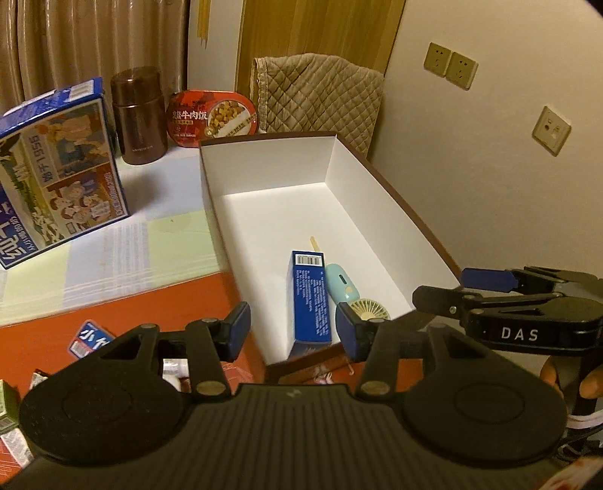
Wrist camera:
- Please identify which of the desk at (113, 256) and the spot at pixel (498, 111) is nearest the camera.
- the desk at (113, 256)
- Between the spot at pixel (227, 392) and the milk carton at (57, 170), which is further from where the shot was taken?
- the milk carton at (57, 170)
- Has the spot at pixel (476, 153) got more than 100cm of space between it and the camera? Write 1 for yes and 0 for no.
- 0
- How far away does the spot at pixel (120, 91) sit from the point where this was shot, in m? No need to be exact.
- 0.40m
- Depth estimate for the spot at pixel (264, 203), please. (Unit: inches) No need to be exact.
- 19in
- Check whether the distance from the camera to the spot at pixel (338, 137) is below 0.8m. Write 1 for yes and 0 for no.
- 1
